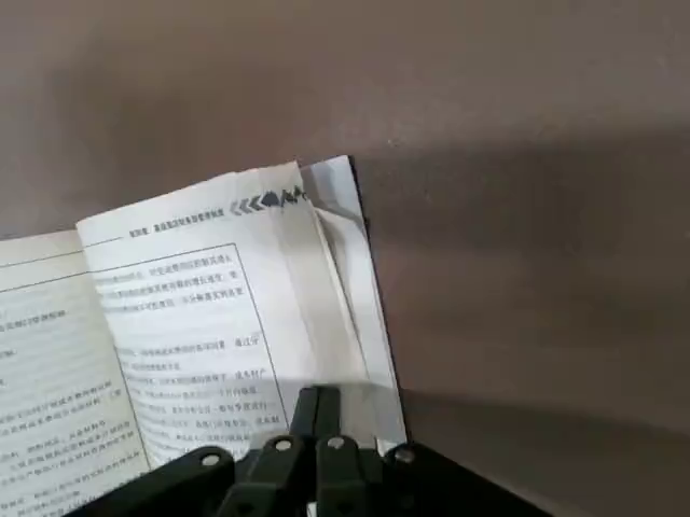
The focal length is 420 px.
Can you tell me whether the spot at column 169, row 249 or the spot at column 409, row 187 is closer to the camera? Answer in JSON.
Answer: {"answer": "spot at column 409, row 187"}
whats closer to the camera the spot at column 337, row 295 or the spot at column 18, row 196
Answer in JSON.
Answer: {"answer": "spot at column 337, row 295"}
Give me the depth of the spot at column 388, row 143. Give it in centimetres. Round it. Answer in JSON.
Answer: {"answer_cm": 13}
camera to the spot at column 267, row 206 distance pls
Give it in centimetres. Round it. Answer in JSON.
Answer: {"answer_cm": 14}
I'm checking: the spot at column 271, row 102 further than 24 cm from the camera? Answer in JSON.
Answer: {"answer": false}
